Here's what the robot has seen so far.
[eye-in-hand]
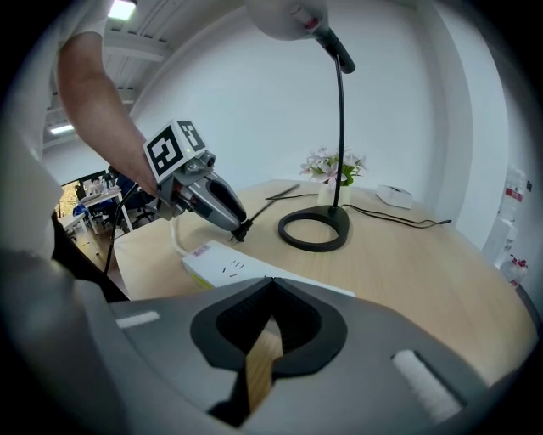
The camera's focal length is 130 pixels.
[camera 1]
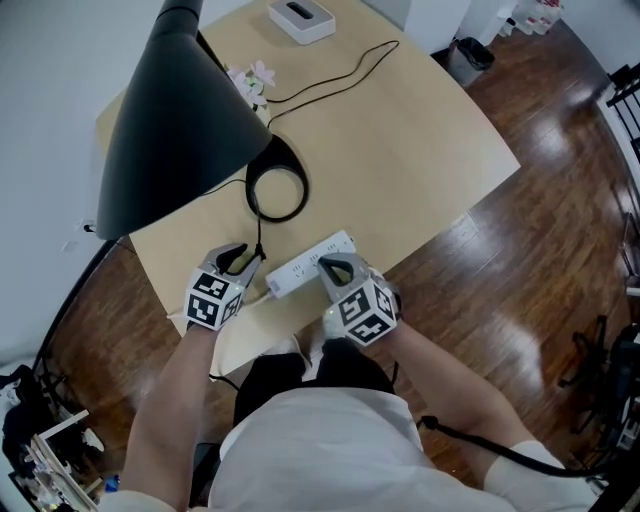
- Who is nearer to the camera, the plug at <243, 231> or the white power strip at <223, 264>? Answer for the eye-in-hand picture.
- The white power strip
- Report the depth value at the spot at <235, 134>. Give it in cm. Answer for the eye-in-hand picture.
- 89.9 cm
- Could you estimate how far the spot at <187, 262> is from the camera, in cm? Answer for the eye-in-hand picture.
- 13.4 cm
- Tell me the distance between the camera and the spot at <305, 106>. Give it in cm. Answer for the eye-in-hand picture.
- 63.7 cm
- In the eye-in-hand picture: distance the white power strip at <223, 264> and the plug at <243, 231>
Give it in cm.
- 8.3 cm
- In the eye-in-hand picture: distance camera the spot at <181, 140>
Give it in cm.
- 13.4 cm
